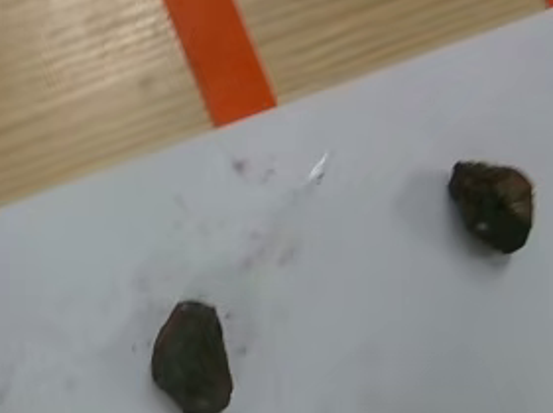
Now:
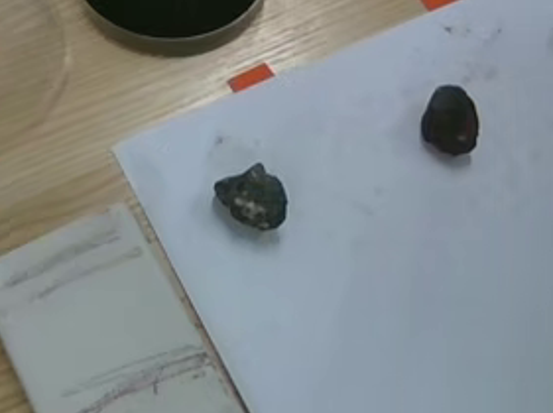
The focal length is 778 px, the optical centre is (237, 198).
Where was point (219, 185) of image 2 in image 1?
out of view
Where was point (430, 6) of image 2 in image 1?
[217, 119]
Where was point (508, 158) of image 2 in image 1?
[283, 412]
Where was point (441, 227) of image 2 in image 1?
out of view
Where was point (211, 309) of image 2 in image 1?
out of view
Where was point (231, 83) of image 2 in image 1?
out of view
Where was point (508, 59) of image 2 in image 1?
[323, 231]
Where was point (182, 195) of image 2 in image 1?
out of view
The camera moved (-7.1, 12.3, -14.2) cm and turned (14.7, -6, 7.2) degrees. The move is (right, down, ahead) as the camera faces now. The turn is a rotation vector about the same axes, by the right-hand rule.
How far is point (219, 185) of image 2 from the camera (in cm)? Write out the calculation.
In image 1: out of view, so can't triangulate
Depth by eye: about 30.0 cm
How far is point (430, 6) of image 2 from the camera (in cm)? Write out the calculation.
In image 1: (217, 119)
Lens distortion: small
Corrected for the turn = (217, 119) rotated by (-14.7, 6, -7.2) degrees = (302, 318)
Parallax in y = 318 - 6 = 312 px
Pixels from centre = 318 - 198 = 120 px
Depth = (focal length * move down - pixels from centre * move ahead) / parallax = (778 * 12.3 - 120 * (-14.2)) / 312 = (9569.4 - (-1704)) / 312 = 11273.4 / 312 = 36.1 cm
